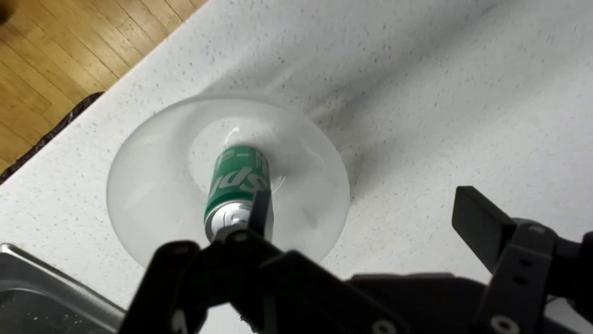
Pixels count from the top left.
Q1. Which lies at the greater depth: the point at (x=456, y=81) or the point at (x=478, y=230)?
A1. point at (x=456, y=81)

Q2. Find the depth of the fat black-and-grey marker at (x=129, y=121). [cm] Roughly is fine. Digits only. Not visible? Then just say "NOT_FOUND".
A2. NOT_FOUND

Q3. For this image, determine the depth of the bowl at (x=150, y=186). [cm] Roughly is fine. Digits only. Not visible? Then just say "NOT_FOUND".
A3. 30

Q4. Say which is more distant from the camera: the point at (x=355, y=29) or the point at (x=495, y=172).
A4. point at (x=495, y=172)

